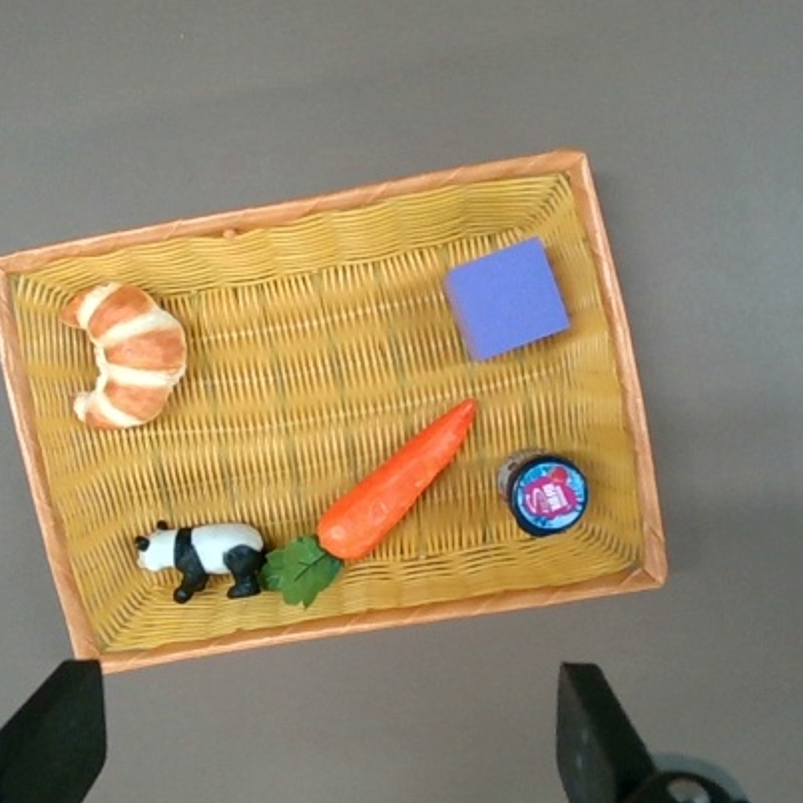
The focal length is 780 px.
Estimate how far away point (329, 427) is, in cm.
55.5
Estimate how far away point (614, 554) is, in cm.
51.5
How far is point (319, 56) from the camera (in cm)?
54.6
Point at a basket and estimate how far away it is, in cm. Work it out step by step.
Pixel: (313, 309)
Opposite edges: (27, 469), (634, 364)
Span in the image = √((634 - 27)² + (469 - 364)²) = 616 px
Physical span ≈ 39.8 cm
Distance from the camera = focal length · physical span / span in the image = 780 · 39.8 / 616 = 50.4 cm
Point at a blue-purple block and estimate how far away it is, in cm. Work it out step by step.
Pixel: (503, 293)
Opposite edges: (457, 318), (554, 282)
Span in the image = √((554 - 457)² + (318 - 282)²) = 103 px
Physical span ≈ 6.5 cm
Distance from the camera = focal length · physical span / span in the image = 780 · 6.5 / 103 = 49.2 cm
